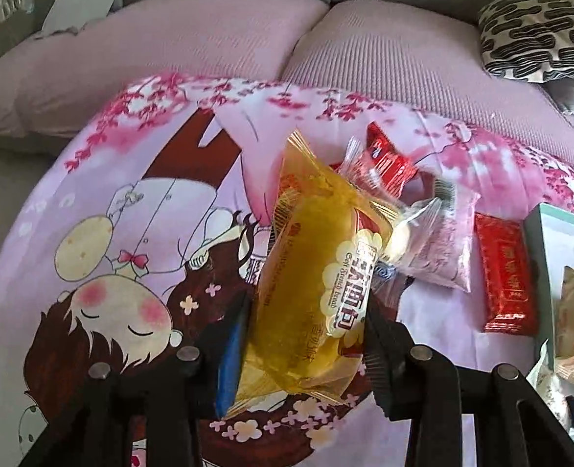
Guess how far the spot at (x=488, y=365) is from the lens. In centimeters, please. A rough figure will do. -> 18 cm
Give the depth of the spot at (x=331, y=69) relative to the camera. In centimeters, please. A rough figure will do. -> 40 cm
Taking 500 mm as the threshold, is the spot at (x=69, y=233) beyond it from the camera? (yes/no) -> No
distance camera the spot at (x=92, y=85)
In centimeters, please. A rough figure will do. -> 47 cm
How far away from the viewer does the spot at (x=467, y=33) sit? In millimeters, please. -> 489 mm
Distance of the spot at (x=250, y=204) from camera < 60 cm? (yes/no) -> Yes
